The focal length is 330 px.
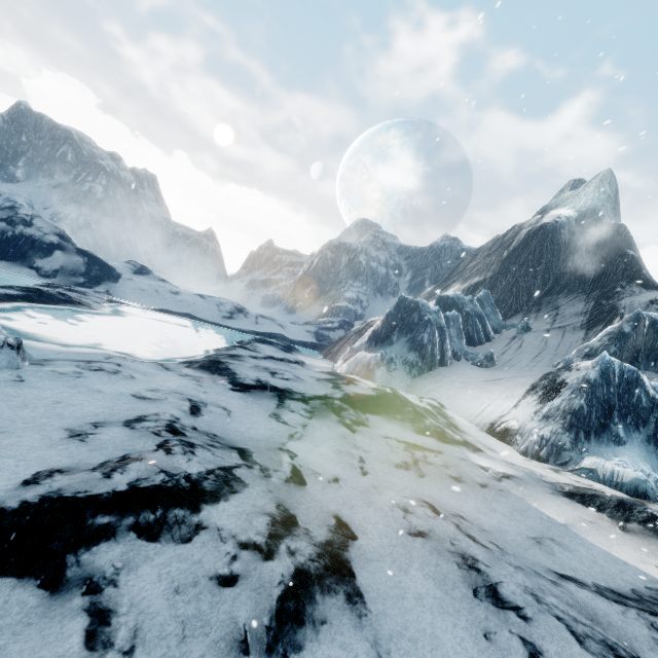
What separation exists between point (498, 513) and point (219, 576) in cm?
725

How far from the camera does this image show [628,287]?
31.9 m

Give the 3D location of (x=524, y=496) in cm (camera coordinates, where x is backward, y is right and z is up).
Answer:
(-942, 561, -478)

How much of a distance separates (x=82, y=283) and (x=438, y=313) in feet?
116

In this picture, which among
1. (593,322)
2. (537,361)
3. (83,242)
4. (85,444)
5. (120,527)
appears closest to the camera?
(120,527)

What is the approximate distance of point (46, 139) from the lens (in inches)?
2876

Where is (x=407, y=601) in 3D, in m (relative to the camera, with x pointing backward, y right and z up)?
(-4.54, 1.08, -3.76)

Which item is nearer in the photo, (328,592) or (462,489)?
(328,592)

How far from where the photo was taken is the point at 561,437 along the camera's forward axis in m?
15.0

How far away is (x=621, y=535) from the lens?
8250 millimetres

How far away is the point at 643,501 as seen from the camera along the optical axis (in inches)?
401

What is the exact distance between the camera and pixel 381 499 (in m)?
6.96

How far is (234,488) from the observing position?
5.27 metres

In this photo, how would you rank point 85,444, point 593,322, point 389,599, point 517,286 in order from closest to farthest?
1. point 389,599
2. point 85,444
3. point 593,322
4. point 517,286

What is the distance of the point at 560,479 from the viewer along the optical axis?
11.3m

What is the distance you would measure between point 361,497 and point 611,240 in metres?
46.3

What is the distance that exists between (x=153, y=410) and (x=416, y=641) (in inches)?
261

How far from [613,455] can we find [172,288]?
43.5 m

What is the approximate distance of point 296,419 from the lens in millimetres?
10094

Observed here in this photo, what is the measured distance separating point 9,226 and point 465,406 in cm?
4468

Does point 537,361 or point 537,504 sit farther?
point 537,361

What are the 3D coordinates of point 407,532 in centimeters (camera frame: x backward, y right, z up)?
(-607, 145, -374)

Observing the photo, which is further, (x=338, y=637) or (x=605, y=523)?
(x=605, y=523)
